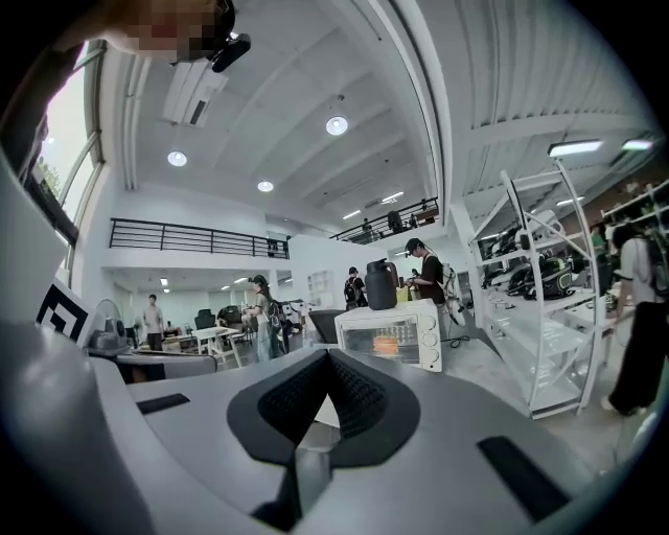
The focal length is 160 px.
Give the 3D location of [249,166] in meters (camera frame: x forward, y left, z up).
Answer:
(4.415, 2.768, 3.513)

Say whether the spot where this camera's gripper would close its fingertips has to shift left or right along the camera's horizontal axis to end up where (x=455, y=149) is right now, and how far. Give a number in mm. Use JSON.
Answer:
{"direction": "right", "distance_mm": 1449}

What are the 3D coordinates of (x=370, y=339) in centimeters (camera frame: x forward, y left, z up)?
(67.3, -18.1, -31.7)

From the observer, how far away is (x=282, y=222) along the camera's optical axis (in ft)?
20.822

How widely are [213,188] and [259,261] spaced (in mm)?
2944

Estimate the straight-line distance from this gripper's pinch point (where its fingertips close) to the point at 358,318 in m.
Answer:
0.584

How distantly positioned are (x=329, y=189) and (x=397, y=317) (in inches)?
269.60

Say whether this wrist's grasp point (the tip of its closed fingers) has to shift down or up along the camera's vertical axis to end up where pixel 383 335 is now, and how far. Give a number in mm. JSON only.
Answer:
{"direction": "down", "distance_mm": 237}

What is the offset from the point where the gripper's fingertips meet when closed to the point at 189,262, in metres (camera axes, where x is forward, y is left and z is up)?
(3.398, 3.924, 0.254)

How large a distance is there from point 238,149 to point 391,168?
5490 mm

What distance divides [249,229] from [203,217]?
1.589 metres

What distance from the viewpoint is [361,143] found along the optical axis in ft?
13.837

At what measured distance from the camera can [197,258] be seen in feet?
12.094

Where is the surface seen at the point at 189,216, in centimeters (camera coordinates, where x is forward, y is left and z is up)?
(352.6, 410.7, 155.1)

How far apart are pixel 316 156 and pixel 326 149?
0.419m

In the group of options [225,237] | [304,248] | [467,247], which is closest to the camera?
[467,247]

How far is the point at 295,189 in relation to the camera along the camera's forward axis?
19.835ft

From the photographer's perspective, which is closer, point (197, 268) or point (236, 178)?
point (197, 268)

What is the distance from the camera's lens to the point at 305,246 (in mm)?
5680

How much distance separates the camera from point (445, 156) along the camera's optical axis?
62.31 inches

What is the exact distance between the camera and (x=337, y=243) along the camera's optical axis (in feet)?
16.444

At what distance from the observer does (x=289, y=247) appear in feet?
20.333

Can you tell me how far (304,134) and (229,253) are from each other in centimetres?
431.1

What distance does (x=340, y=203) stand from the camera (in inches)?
280.69

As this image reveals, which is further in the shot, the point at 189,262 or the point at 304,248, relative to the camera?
the point at 304,248

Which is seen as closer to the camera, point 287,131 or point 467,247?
point 467,247

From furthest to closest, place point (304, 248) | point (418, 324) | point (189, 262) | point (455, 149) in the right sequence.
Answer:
point (304, 248)
point (189, 262)
point (455, 149)
point (418, 324)
